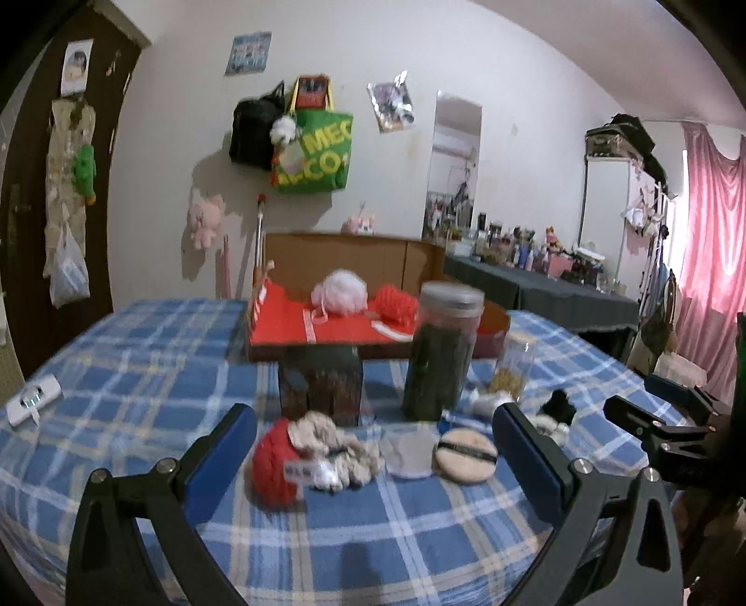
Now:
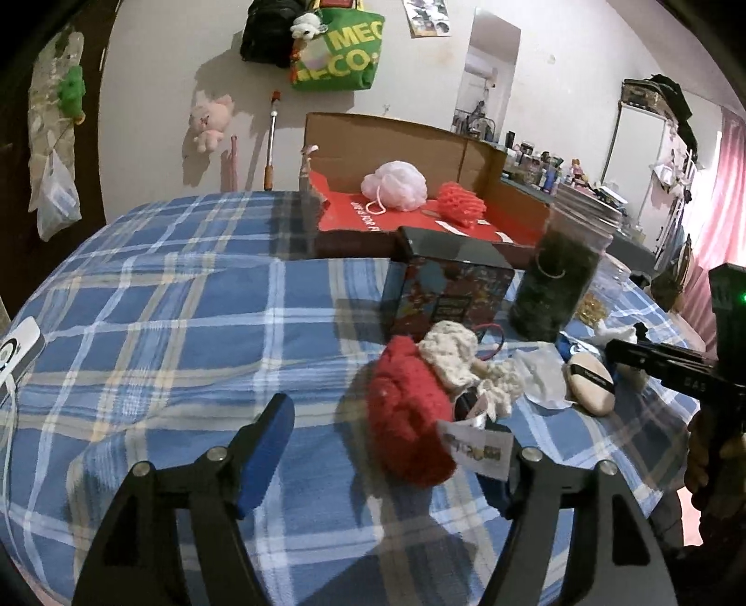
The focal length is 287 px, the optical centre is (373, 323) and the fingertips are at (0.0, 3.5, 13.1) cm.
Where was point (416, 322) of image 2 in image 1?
[297, 410]
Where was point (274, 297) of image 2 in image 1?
[217, 390]
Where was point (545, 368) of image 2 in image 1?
[409, 444]
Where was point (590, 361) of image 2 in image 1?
[467, 435]
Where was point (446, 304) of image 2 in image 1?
[315, 397]
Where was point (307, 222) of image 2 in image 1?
[249, 335]
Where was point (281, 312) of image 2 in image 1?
[219, 400]
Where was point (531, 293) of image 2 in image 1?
[413, 380]
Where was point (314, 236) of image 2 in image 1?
[248, 349]
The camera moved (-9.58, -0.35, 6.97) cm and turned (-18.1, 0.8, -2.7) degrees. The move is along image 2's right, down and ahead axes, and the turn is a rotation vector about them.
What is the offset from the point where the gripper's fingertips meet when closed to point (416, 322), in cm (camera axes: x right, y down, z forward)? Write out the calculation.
In image 1: (297, 410)
Lens distortion: small
Corrected for the turn = (297, 410) rotated by (18.1, -0.8, 2.7) degrees = (294, 313)
Shift in x = 294 - 416 = -122 px
Pixels from centre = 294 - 373 = -79 px
Depth = (focal length * move right - pixels from centre * move ahead) / shift = (287 * (-9.58) - (-79) * 6.97) / (-122) = (-2749.46 - (-550.63)) / (-122) = -2198.83 / (-122) = 18.0 cm
Right of the camera = (x - centre x) * depth / focal length = (416 - 373) * 18.0 / 287 = 2.7 cm
Down from the camera = (y - centre y) * depth / focal length = (322 - 323) * 18.0 / 287 = -0.1 cm
From the fingertips = (right, down, depth) - fingertips = (2.7, -0.1, 18.0) - (0.0, 3.5, 13.1) = (2.7, -3.6, 4.9) cm
Would closing now pinch that exact spot? no
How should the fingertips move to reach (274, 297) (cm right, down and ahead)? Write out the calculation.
In image 1: (217, 390)
Lens distortion: too large to triangulate
Estimated depth ~ 19.6 cm
Right of the camera ~ -7.1 cm
Down from the camera ~ -1.9 cm
From the fingertips = (right, down, depth) - fingertips = (-7.1, -1.9, 19.6) - (0.0, 3.5, 13.1) = (-7.1, -5.4, 6.5) cm
Would closing now pinch that exact spot? no
